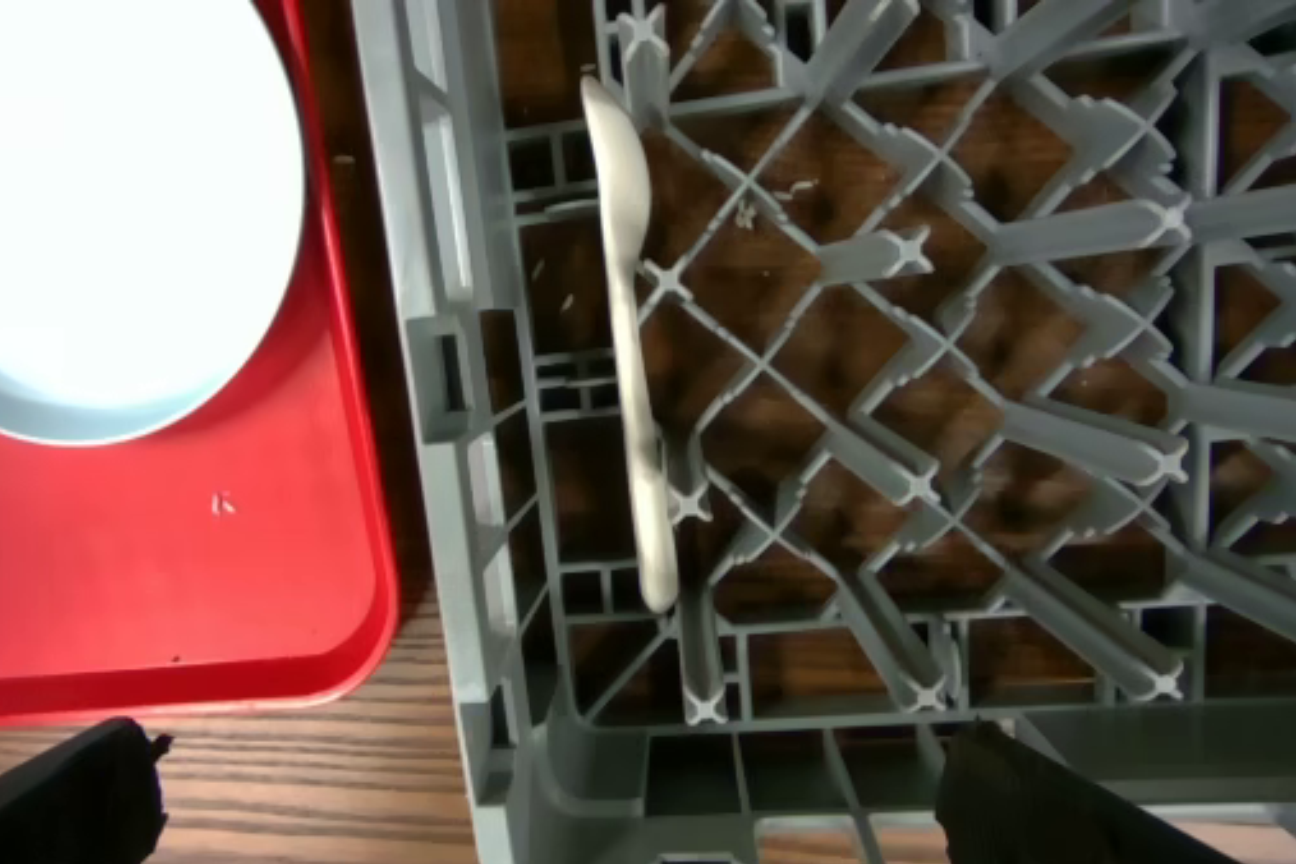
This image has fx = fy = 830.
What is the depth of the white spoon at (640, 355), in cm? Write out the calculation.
Actual span ~ 14.5 cm
Edge pixels: (609, 93), (671, 605)
Span in pixels = sqrt((671 - 609)**2 + (605 - 93)**2) = 516 px
Depth = focal length * actual span / span in pixels = 830 * 14.5 / 516 = 23.3 cm
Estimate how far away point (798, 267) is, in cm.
26.3
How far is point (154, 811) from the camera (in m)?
0.10
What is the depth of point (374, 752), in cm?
32.1
